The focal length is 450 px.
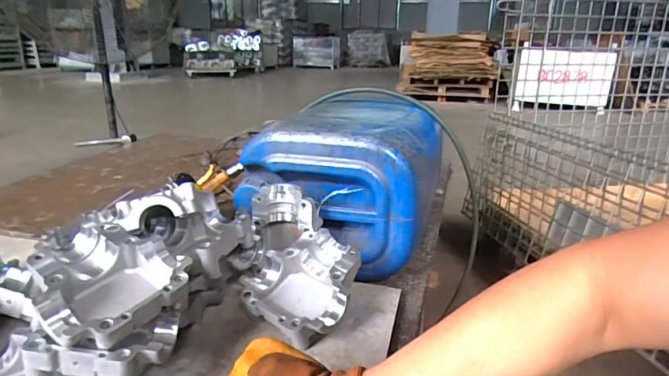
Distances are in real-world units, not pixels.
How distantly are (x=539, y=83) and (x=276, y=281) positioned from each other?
1485mm

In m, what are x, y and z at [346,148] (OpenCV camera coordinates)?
(0.017, -0.056, 0.637)

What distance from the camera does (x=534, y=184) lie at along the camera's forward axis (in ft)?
4.46

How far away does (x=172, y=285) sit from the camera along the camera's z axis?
0.46 m

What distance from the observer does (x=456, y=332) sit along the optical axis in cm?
32.9

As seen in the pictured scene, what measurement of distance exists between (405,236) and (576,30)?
139.4 centimetres

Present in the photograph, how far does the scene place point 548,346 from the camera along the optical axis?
1.009ft

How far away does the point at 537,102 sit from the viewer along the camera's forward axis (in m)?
1.68

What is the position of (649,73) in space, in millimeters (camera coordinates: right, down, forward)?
(1222, -446, 1741)

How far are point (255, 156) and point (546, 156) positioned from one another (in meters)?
0.96

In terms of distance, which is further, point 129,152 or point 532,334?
point 129,152

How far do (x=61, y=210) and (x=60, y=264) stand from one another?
56.7 cm

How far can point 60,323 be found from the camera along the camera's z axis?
16.44 inches

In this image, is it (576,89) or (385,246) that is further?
(576,89)

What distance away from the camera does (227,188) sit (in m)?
1.06

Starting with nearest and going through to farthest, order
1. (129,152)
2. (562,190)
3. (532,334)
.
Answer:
(532,334) < (562,190) < (129,152)

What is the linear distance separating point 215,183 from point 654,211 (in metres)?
0.95

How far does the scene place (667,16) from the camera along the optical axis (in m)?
1.70

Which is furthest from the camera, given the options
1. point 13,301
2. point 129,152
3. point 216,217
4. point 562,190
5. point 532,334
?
point 129,152

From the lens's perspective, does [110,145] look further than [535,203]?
Yes

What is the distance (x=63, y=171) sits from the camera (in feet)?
3.87

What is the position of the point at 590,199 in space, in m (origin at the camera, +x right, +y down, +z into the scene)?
(0.659, 0.030, 1.157)

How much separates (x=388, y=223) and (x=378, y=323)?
0.14 m
